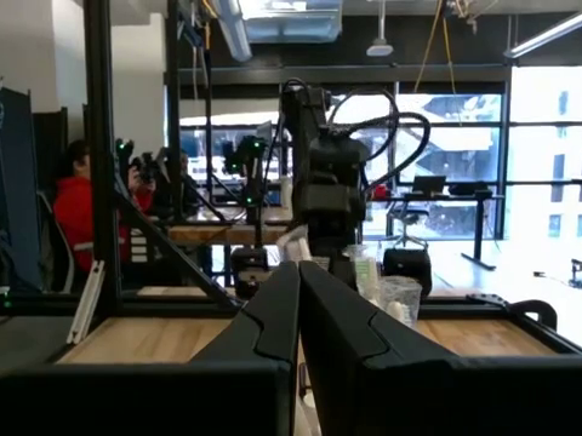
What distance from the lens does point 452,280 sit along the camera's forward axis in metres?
3.66

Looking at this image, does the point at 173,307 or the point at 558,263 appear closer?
the point at 173,307

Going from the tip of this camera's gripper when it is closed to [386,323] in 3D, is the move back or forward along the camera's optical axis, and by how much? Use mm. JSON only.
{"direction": "back", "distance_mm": 39}

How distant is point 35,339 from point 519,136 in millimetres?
5045

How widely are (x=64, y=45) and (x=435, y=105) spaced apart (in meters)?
3.85

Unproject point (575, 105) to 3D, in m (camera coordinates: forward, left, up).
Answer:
(4.485, -3.126, 1.237)

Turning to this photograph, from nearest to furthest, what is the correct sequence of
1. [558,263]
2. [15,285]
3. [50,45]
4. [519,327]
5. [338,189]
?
[338,189]
[519,327]
[15,285]
[50,45]
[558,263]

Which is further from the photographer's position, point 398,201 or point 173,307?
point 398,201

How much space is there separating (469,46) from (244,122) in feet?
8.57

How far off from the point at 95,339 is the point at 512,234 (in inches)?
194.49

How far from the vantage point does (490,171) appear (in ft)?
15.16

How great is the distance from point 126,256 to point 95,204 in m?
1.19

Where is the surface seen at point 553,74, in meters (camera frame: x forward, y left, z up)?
(4.456, -2.878, 1.581)

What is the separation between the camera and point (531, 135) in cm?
452.6

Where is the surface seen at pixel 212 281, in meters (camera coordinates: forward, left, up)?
(0.710, 0.143, -0.115)

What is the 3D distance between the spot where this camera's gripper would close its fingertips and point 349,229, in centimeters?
26.7

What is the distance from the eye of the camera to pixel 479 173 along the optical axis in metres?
4.63

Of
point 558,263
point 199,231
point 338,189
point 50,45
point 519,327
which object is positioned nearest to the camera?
point 338,189

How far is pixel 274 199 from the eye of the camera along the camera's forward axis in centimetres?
211.3

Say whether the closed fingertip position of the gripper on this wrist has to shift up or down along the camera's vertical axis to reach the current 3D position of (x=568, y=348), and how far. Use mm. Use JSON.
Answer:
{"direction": "down", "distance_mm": 168}

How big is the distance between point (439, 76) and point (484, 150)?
98.5 centimetres

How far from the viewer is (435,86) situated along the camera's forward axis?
4.48 meters

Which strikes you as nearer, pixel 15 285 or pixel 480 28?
pixel 15 285

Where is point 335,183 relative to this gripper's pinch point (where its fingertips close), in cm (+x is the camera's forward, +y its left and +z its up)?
(26.1, -3.7, 5.0)

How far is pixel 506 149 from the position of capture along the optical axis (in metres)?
4.55

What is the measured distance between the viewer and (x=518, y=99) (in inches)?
177.36

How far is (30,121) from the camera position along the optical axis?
10.564ft
